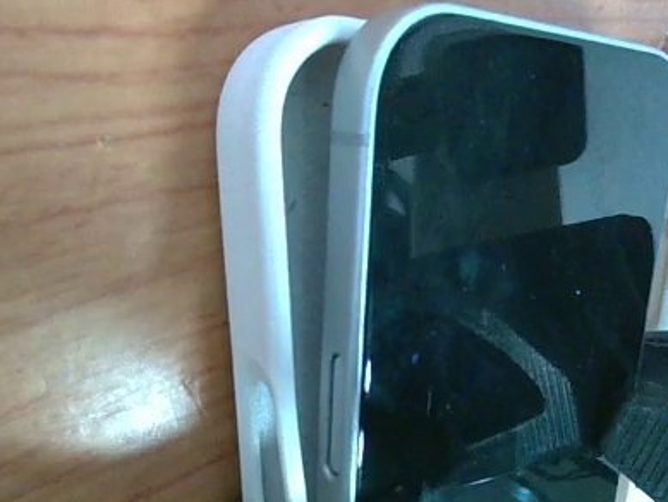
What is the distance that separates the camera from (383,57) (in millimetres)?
76

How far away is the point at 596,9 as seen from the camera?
0.13m

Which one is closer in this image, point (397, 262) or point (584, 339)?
point (397, 262)

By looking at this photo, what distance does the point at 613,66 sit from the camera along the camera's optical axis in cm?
9.9

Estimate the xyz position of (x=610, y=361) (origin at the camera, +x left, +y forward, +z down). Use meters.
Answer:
(-0.049, 0.114, 0.019)

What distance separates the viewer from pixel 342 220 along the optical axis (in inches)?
3.14

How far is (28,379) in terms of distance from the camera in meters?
0.07

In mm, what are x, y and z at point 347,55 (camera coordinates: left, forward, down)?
(-2, 79, -22)

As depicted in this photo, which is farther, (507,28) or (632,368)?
(632,368)

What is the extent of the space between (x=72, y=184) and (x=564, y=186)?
0.216 ft

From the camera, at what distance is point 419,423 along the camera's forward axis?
9.0cm

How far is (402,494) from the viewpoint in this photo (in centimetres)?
9.1

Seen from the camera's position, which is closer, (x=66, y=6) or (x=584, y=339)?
(x=66, y=6)

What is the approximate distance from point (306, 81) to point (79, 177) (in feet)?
0.09

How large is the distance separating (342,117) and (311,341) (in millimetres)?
29

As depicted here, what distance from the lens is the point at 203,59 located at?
82mm

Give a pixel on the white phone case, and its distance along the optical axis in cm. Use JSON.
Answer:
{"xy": [261, 318], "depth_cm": 7.9}
